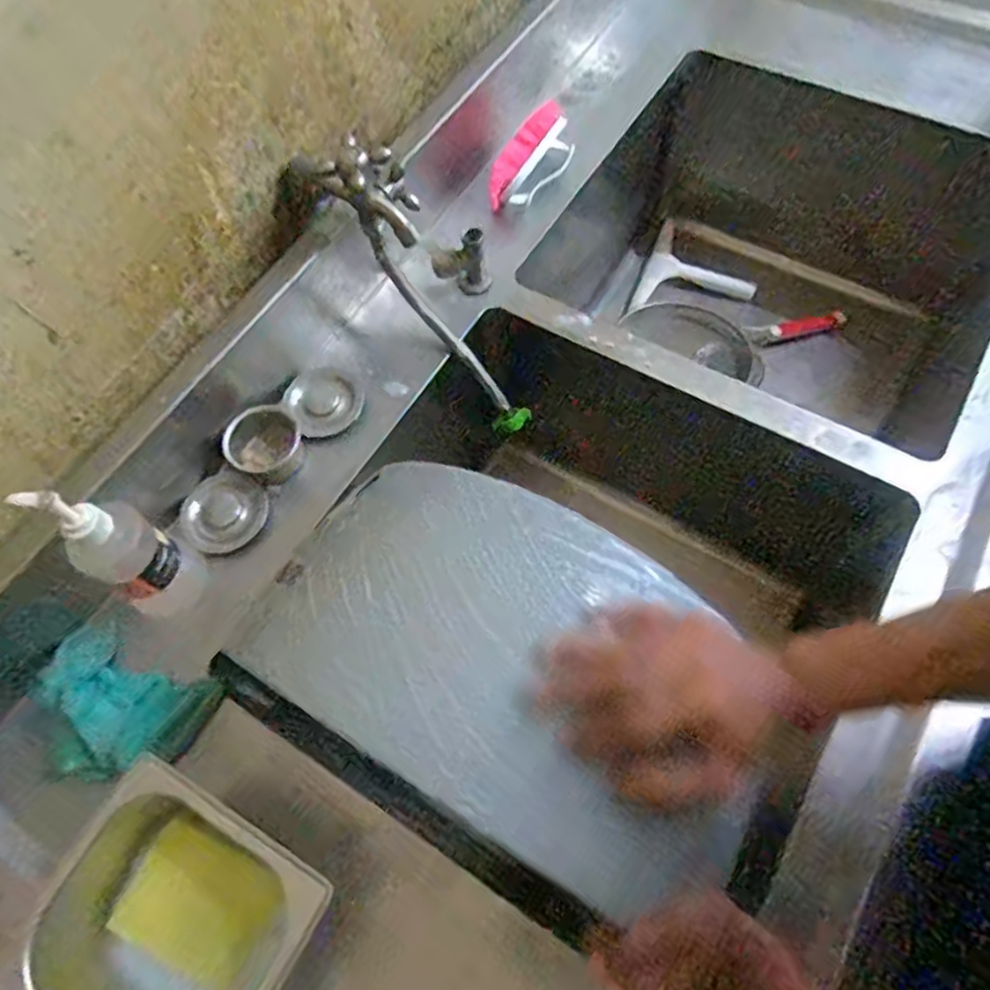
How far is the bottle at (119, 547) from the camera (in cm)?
55.9
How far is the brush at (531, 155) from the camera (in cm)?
82.3
